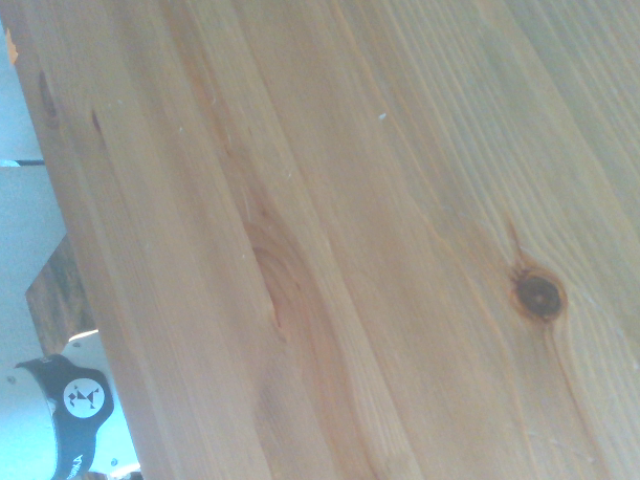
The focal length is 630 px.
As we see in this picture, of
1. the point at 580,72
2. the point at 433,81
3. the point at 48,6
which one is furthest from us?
the point at 48,6

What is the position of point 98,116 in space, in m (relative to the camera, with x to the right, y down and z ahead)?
(-0.128, -0.072, 0.370)

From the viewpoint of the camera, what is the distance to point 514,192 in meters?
0.20

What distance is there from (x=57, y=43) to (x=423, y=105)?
0.28m

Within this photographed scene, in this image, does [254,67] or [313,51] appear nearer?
[313,51]

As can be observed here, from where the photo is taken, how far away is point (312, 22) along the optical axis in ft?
0.79

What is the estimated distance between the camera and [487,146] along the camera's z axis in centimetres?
19.9

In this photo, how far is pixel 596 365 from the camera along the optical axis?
185 mm

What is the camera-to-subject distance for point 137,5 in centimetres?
32.3

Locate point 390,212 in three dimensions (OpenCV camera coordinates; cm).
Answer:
(2.6, -1.0, 23.0)

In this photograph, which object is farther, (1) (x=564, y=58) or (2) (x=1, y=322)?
(2) (x=1, y=322)

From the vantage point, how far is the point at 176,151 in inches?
12.59

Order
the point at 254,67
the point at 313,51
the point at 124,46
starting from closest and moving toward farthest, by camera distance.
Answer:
the point at 313,51 < the point at 254,67 < the point at 124,46

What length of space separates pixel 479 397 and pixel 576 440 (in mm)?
33

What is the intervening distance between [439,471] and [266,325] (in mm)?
100

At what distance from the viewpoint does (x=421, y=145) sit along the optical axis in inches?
8.51

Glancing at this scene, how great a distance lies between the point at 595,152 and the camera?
0.18m

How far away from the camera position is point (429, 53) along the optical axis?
209 mm

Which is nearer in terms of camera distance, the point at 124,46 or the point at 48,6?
the point at 124,46

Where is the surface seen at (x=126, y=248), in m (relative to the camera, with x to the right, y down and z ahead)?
(-0.114, 0.005, 0.373)

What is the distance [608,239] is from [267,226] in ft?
0.48

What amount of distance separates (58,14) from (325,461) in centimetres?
30.2

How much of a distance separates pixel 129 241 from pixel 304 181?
15.3cm
